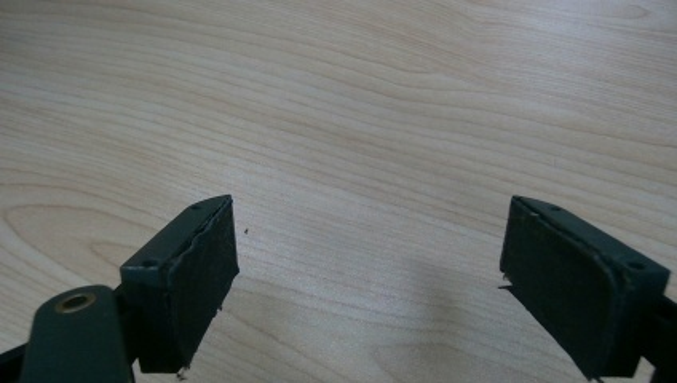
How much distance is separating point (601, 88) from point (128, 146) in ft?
0.723

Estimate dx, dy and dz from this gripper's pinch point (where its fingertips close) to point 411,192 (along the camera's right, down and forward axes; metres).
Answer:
(0.021, -0.006, 0.028)

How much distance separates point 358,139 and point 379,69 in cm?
4.3

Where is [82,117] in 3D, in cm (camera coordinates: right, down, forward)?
(-11.3, -3.3, 15.2)

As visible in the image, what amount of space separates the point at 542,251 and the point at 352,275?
65mm

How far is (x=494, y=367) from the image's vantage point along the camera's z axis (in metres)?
0.111

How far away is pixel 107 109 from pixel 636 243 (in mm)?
226

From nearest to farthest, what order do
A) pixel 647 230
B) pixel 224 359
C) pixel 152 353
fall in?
1. pixel 152 353
2. pixel 224 359
3. pixel 647 230

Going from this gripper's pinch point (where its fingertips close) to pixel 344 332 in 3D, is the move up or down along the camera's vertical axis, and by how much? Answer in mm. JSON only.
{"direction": "down", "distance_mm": 41}

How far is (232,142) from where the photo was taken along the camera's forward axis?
0.148 meters

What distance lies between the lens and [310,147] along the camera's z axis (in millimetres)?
148

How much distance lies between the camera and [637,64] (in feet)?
0.576

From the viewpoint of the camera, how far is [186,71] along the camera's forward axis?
16.6 cm

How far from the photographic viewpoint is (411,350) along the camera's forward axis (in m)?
0.114

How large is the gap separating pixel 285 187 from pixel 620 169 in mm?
142

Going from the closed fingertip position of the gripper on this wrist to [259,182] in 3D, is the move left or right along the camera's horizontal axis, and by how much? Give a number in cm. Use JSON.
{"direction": "left", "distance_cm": 4.0}

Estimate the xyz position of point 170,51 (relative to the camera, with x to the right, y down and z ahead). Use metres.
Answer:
(-0.083, -0.069, 0.171)

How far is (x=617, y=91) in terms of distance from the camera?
16.7 centimetres

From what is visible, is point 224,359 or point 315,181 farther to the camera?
point 315,181

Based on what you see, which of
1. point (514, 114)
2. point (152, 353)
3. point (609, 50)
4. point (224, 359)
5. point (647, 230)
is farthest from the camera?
point (609, 50)

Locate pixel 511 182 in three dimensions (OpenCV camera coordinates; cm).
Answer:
(7.2, -0.3, 14.3)

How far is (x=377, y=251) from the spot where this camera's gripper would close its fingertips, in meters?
0.023

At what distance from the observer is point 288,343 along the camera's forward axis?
0.373 ft

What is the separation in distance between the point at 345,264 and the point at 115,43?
0.523 ft

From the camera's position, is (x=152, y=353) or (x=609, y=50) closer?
(x=152, y=353)

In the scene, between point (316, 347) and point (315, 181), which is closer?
point (316, 347)

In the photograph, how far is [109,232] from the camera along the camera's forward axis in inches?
5.09
